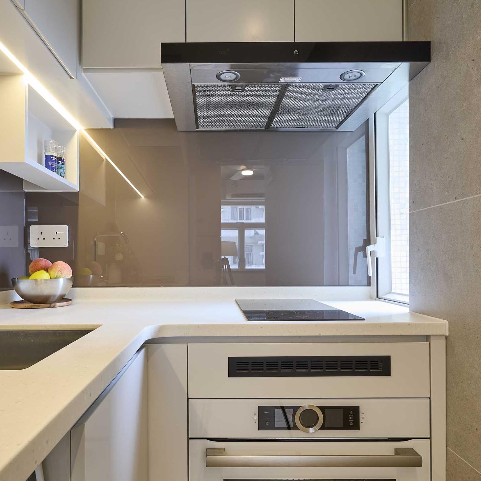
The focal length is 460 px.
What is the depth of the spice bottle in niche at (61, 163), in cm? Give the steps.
Opposite edges: (61, 146), (61, 177)
Physical size ~ 12.3 cm
Size in the image = 177 - 146 = 31 px
Distance = focal length * physical size / size in the image = 460 * 12.3 / 31 = 182.5 cm
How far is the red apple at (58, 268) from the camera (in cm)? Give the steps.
Opposite edges: (48, 270), (72, 270)
Physical size ~ 9.2 cm
Size in the image = 72 - 48 = 24 px
Distance = focal length * physical size / size in the image = 460 * 9.2 / 24 = 176.3 cm
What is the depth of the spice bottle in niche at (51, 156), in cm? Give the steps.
Opposite edges: (50, 139), (50, 171)
Physical size ~ 12.0 cm
Size in the image = 171 - 139 = 32 px
Distance = focal length * physical size / size in the image = 460 * 12.0 / 32 = 172.5 cm
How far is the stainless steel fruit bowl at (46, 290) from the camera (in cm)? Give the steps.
Opposite edges: (12, 286), (72, 286)
Physical size ~ 21.4 cm
Size in the image = 72 - 12 = 60 px
Distance = focal length * physical size / size in the image = 460 * 21.4 / 60 = 164.1 cm
